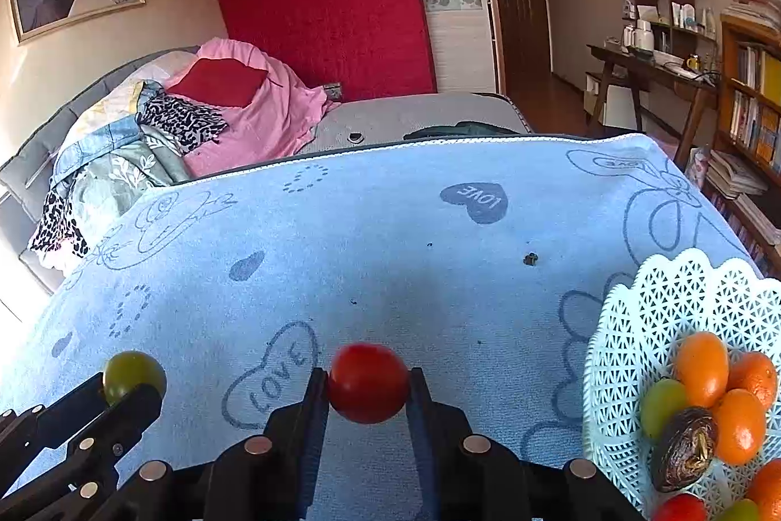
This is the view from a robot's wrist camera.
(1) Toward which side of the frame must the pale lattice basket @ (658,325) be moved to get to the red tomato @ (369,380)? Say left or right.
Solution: Left.
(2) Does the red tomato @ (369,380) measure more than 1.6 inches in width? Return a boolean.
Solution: False
